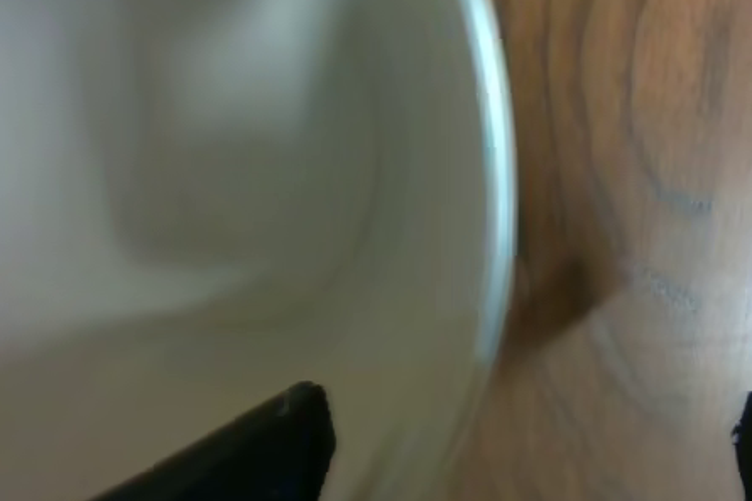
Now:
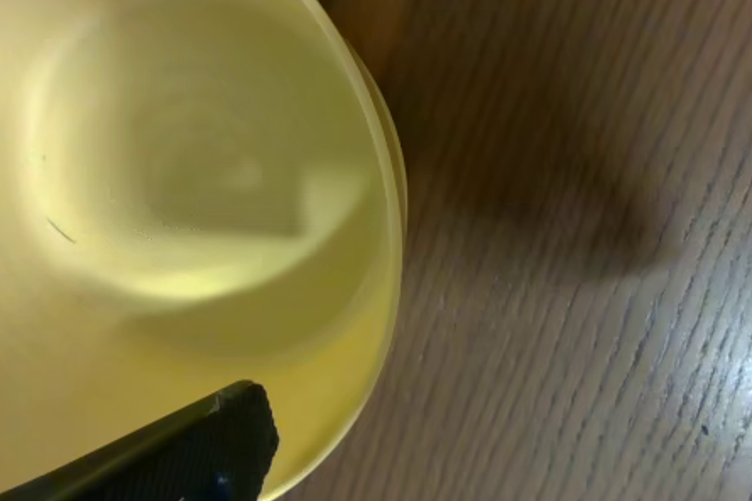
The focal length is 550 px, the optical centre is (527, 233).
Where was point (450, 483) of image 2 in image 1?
out of view
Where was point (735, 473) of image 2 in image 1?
out of view
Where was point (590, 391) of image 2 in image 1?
out of view
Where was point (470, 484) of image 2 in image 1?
out of view
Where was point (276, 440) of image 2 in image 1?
on the gripper
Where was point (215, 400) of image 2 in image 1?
on the gripper
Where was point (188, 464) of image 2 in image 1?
on the gripper
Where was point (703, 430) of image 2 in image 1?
out of view
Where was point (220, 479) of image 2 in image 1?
on the gripper
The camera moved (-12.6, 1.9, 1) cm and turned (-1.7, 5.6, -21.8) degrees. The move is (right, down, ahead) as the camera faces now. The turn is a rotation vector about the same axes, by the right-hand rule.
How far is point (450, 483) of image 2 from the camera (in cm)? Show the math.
In image 1: out of view, so can't triangulate
Estimated depth ≈ 14.7 cm
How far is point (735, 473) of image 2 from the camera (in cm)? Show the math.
In image 1: out of view, so can't triangulate
Estimated depth ≈ 14.1 cm
